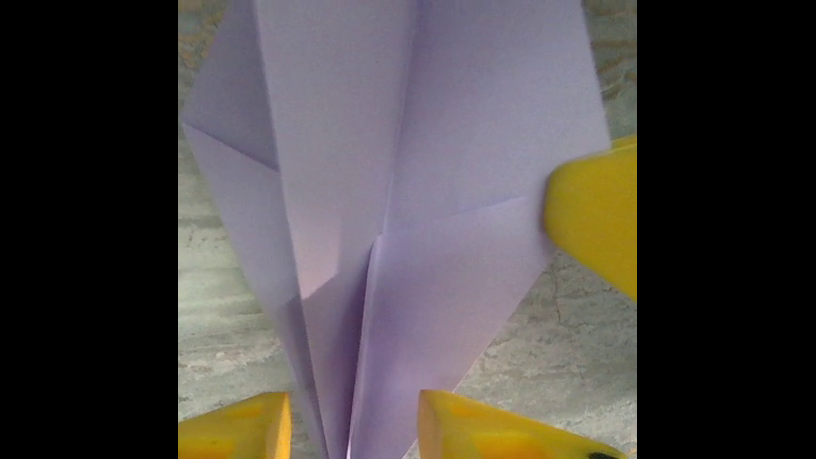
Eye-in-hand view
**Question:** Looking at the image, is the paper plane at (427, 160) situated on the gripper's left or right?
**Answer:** With respect to the fingers, the paper plane at (427, 160) is located on the right.

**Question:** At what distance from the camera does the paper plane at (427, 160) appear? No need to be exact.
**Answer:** The photo places the paper plane at (427, 160) at a depth of 88 millimeters.

